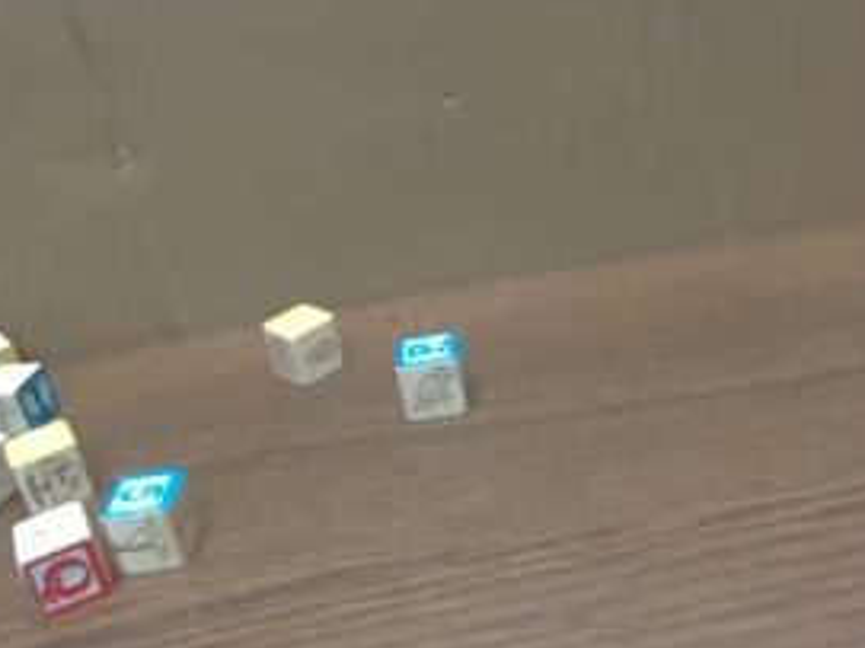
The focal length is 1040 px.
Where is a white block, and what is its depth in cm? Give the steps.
Location: (432, 352)
Edge pixels: (425, 337), (435, 416)
Size in the image = √((435 - 425)² + (416 - 337)²) = 80 px
True size ≈ 3.8 cm
Depth = focal length × true size / size in the image = 1040 × 3.8 / 80 = 49.4 cm
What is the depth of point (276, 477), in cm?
47.7
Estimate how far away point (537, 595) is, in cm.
37.0
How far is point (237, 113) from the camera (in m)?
0.585
